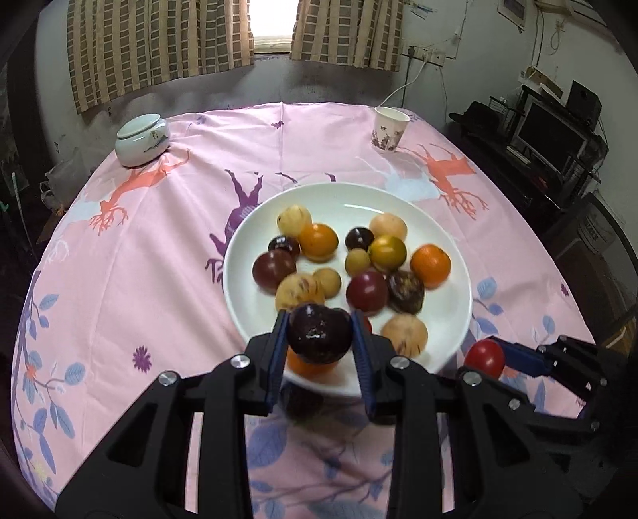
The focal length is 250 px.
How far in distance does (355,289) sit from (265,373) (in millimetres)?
148

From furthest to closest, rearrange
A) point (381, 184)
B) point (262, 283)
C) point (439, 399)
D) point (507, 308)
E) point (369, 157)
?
point (369, 157) → point (381, 184) → point (507, 308) → point (262, 283) → point (439, 399)

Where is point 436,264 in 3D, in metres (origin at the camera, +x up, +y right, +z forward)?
(-0.011, 0.121, 0.231)

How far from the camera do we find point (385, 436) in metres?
0.16

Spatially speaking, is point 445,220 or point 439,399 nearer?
point 439,399

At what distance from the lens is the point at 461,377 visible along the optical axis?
2.58 inches

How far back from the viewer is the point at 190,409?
6.3 cm

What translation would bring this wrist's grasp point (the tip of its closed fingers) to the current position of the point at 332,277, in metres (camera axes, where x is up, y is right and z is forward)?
(0.013, 0.013, 0.098)

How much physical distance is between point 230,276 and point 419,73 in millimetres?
1296

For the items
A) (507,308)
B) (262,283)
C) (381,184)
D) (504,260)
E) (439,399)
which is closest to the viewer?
(439,399)

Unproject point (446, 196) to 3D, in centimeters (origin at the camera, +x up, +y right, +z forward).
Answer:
(9.6, 21.5, 36.8)

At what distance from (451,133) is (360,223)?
51.14 inches

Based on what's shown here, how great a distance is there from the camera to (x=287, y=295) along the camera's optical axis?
19.1cm

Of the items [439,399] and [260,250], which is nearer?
[439,399]

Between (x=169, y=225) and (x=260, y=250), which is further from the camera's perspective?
(x=169, y=225)

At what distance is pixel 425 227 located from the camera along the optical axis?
291mm

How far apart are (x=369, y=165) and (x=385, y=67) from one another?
75.9cm

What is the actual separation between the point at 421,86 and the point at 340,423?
137.0 cm

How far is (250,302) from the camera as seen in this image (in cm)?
21.8

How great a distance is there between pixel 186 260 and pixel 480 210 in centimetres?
45.3

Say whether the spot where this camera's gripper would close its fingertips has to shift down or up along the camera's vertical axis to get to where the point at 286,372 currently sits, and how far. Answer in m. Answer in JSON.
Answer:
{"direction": "down", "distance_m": 0.052}

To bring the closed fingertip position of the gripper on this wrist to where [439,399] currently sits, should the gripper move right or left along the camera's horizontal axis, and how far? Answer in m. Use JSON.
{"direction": "right", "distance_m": 0.039}

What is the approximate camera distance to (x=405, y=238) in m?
0.28

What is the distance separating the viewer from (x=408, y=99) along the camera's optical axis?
1.01 meters

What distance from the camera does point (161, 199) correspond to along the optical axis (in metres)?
0.32

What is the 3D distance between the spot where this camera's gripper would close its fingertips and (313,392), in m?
0.08

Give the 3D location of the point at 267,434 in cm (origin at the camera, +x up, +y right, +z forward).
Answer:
(-14.8, -4.2, 15.7)
